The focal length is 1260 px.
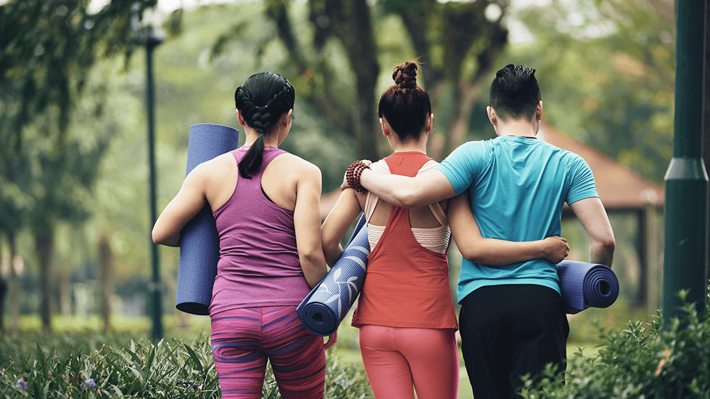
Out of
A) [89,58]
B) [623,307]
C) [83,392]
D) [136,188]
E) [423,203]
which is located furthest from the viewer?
[136,188]

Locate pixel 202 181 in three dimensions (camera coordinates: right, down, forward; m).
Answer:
(-0.71, -0.08, 5.90)

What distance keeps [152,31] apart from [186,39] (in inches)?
1673

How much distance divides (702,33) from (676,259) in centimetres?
97

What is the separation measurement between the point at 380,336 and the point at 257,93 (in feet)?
4.18

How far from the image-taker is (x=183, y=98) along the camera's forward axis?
61.1 meters

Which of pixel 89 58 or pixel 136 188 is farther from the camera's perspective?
pixel 136 188

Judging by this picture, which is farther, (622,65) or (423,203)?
(622,65)

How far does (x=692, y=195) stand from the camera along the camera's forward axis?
530 cm

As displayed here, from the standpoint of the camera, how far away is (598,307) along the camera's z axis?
551cm

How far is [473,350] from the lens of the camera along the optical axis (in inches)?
214

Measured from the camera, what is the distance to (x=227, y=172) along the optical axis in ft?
19.3

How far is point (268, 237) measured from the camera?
18.9ft

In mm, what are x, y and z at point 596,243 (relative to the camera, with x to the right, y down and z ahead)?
(1065, 193, 5582)

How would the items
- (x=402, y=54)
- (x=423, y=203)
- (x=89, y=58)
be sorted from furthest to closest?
(x=402, y=54) → (x=89, y=58) → (x=423, y=203)

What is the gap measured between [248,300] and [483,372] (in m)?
1.09

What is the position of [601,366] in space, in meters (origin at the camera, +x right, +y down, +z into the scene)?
(0.99, 0.67, 5.07)

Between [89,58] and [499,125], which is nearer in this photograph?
[499,125]

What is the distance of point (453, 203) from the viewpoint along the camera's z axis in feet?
18.7

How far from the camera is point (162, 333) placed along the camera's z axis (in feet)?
57.9

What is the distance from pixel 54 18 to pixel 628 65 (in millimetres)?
23064

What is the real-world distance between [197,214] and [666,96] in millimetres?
30543

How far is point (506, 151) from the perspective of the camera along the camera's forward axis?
5594mm
